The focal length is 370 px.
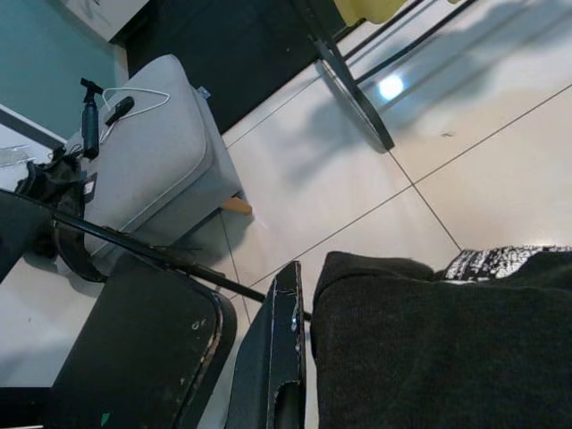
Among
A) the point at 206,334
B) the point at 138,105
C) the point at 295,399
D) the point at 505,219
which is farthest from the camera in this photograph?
the point at 138,105

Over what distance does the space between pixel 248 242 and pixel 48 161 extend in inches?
25.67

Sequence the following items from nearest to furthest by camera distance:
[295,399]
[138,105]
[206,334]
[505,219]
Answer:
1. [295,399]
2. [206,334]
3. [505,219]
4. [138,105]

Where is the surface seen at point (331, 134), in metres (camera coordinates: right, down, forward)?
(0.127, -0.219, 1.009)

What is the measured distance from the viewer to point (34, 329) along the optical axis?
31.46 inches

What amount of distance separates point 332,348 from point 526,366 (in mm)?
42

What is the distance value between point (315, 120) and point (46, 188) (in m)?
0.721

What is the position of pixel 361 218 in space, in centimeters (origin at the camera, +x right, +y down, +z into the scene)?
(18.2, 1.5, 86.2)

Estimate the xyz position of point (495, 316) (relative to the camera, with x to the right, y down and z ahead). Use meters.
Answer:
(0.048, 0.024, 0.081)

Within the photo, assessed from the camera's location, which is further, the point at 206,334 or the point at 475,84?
the point at 475,84

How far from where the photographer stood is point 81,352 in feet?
2.181

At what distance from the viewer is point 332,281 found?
11.1 cm

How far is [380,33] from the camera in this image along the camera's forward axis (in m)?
0.923

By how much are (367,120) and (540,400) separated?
875 mm

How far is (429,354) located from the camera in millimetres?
77

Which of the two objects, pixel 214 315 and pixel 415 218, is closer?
pixel 214 315

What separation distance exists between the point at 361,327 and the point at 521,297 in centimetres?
3.8

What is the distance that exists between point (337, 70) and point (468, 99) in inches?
12.42

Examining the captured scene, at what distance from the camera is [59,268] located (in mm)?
890

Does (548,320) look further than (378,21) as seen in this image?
No

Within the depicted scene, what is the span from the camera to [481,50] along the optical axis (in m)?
0.854

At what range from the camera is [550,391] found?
6.6 cm

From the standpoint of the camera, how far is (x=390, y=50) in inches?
38.77
